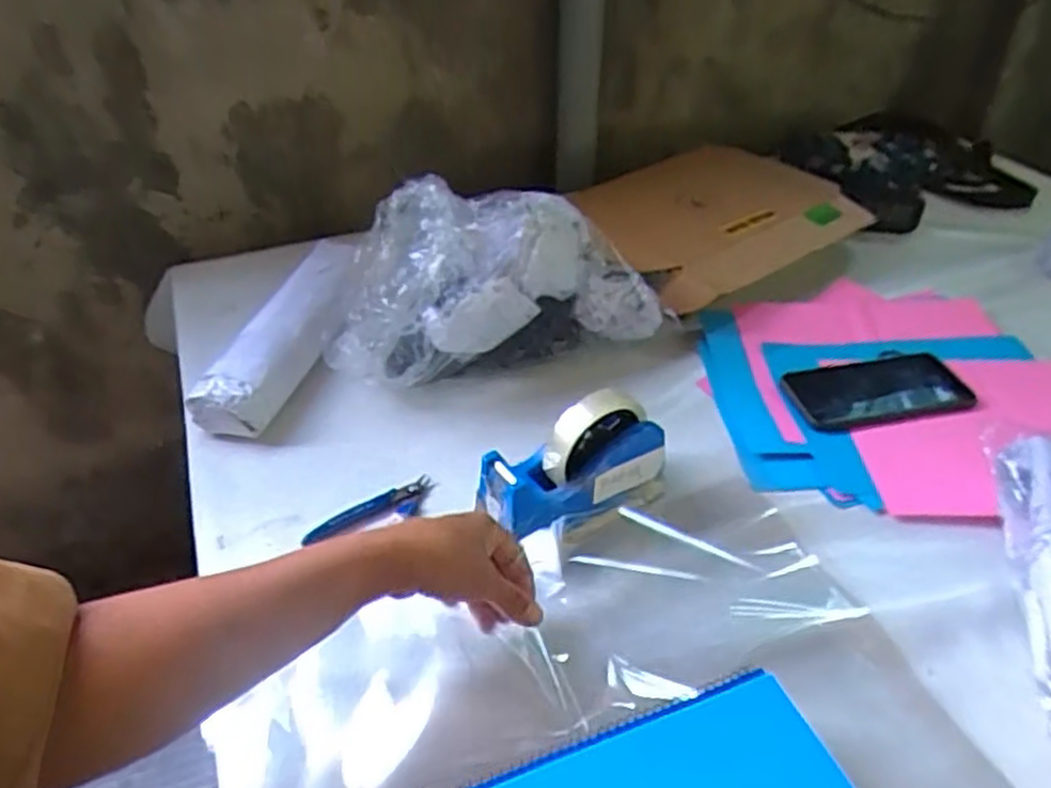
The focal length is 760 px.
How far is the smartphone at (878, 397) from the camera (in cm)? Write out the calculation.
Edge pixels: (791, 406), (960, 379)
True span across the line of sight ≈ 17.0 cm
Span in pixels = √((960 − 791)² + (406 − 379)²) = 171 px
Depth = focal length × true span / span in pixels = 760 × 17.0 / 171 = 75.6 cm
